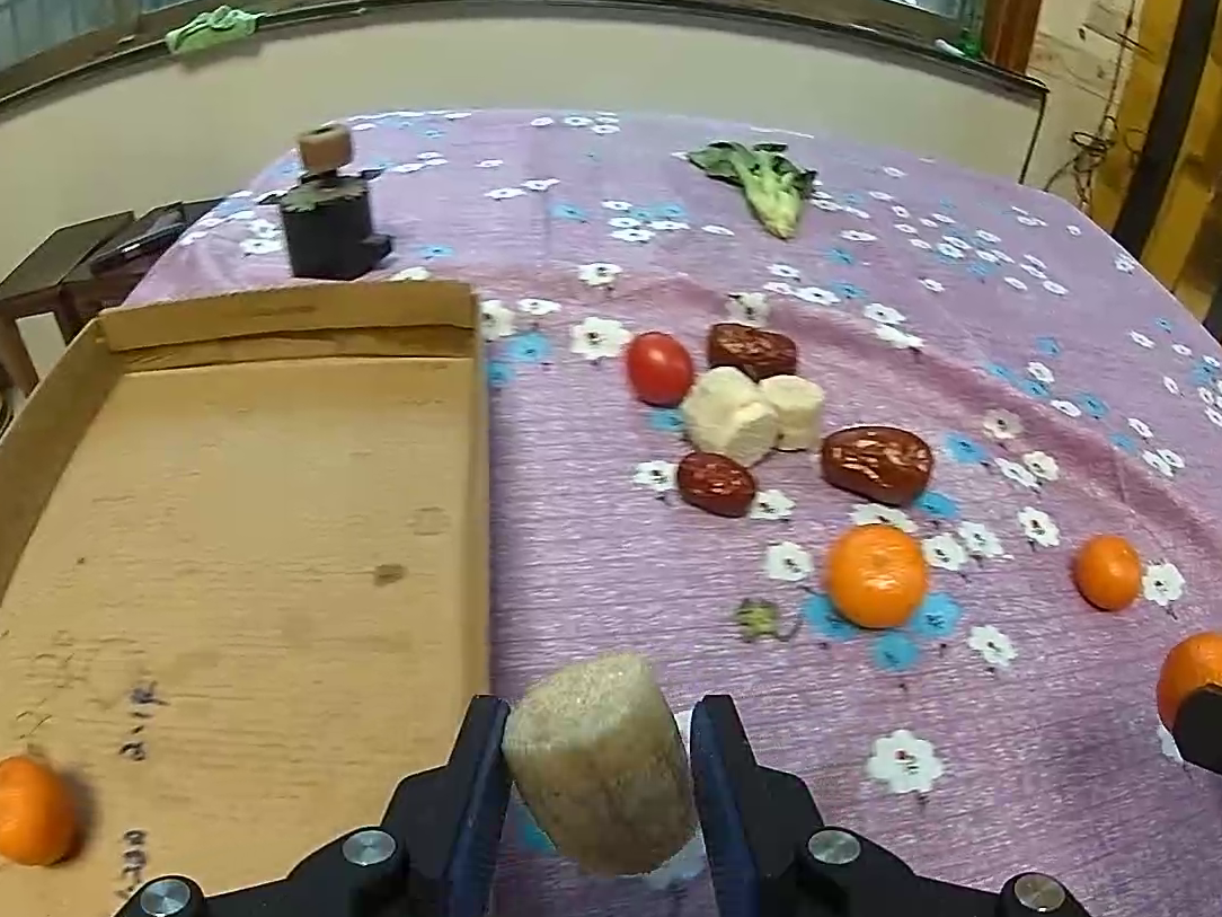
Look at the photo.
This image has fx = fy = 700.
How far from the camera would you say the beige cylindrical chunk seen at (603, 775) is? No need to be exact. Its depth is about 0.11 meters.
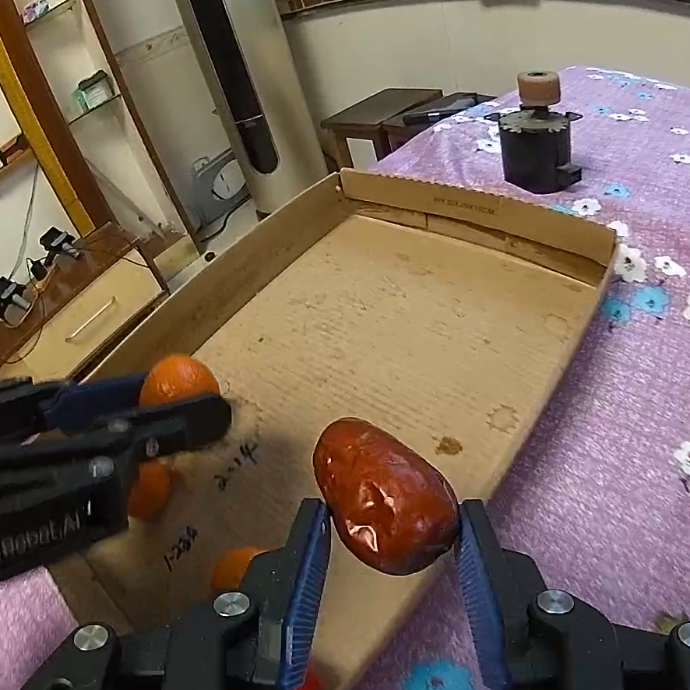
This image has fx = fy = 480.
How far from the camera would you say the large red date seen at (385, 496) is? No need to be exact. Its depth is about 0.10 meters.
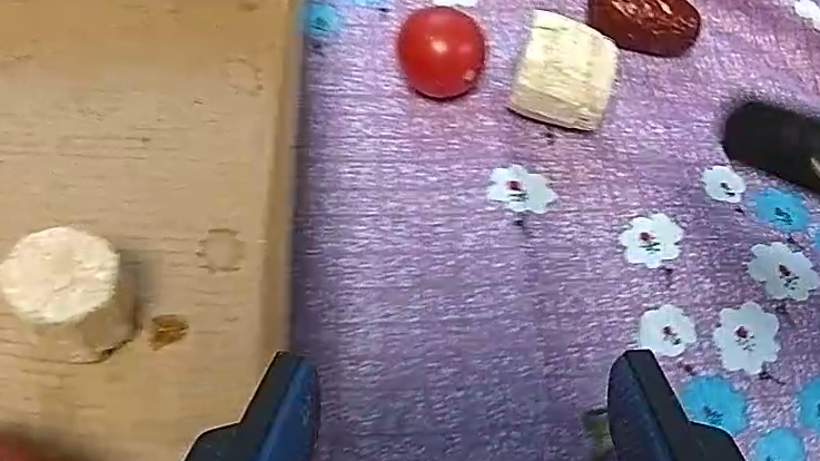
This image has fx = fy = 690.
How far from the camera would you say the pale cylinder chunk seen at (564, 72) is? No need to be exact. Its depth is about 0.21 meters.
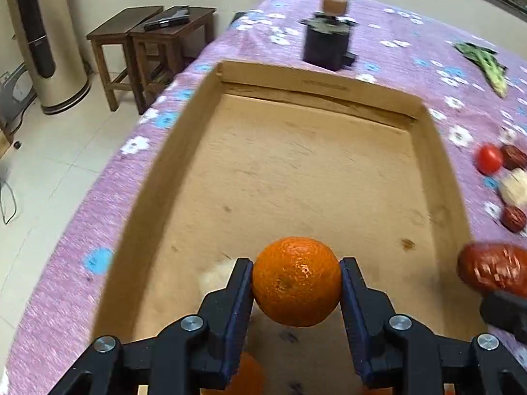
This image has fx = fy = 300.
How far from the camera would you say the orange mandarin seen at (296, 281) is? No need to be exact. Its depth is about 0.10 meters.
